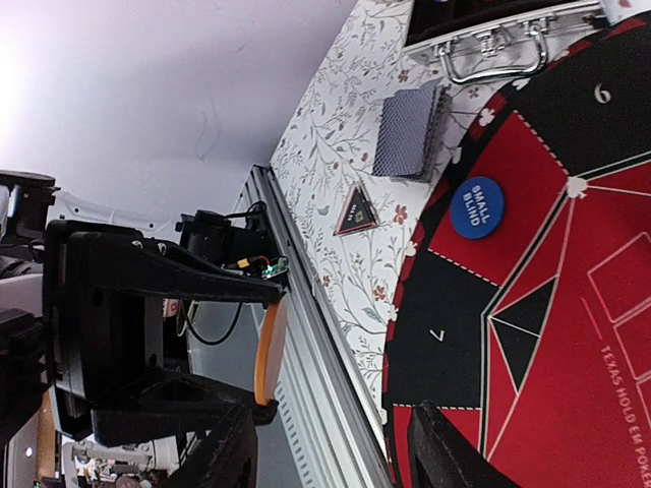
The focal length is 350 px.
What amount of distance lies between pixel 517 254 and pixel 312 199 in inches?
11.84

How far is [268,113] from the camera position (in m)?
0.634

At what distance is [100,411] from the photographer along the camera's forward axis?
108 mm

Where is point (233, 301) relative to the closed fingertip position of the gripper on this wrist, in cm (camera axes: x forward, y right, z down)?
(3.5, -3.7, -2.9)

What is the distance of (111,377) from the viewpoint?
124mm

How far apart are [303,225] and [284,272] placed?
73mm

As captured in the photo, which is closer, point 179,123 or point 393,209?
point 393,209

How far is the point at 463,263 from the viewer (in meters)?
0.252

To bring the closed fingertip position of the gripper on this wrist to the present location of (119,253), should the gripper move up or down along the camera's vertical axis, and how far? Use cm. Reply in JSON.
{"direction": "up", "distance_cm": 4.8}

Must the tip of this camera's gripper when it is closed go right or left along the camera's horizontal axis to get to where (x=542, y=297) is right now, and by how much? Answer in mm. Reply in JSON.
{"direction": "right", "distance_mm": 138}

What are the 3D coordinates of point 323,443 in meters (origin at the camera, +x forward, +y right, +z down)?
(0.346, -0.003, 0.228)

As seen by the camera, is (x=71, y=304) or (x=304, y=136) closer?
(x=71, y=304)

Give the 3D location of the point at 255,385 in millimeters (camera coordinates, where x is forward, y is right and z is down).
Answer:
(127, -28, 57)

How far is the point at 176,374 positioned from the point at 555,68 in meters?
0.315

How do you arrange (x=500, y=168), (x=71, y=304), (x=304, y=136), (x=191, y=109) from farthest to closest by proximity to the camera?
(x=191, y=109), (x=304, y=136), (x=500, y=168), (x=71, y=304)

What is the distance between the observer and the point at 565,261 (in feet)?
0.602

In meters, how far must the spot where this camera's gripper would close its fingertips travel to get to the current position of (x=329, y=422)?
0.294

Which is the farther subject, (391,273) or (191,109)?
(191,109)

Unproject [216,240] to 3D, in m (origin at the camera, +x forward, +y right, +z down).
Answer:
(0.475, -0.157, -0.002)

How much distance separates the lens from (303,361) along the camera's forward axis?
0.412 m

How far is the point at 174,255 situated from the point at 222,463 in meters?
0.113

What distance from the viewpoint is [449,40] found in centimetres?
25.9

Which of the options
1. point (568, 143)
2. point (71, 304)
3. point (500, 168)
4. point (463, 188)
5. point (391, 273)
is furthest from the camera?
point (391, 273)

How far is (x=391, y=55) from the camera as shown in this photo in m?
0.379

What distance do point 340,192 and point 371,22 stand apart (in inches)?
10.25

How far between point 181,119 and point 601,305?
2.181 feet

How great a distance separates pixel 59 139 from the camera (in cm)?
50.9
